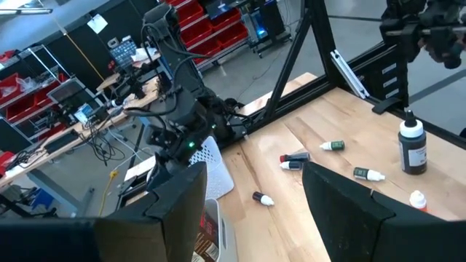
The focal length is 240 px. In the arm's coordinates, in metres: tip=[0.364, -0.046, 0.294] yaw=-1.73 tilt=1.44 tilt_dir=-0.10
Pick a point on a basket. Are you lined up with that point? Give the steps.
Basket: pixel (220, 185)
Where the gripper would land if it went straight down: below the picture
Offset right in the picture ≈ -0.158 m
Offset up in the picture ≈ 0.315 m
Picture right, in the arm's axes = (cos(yaw), sin(yaw)) = (cos(-1.73), sin(-1.73)) = (-0.159, -0.987)
Picture up, in the arm's axes = (-sin(yaw), cos(yaw)) = (0.987, -0.159)
Move = offset right × picture right + offset up × picture up = -0.158 × (-0.159, -0.987) + 0.315 × (0.987, -0.159) = (0.336, 0.106) m
New position = tip + move = (0.364, -0.046) + (0.336, 0.106) = (0.700, 0.060) m
Length of the move = √(0.336² + 0.106²) = 0.352 m
Lined up (within 0.02 m)? 0.352 ≥ 0.02, so no
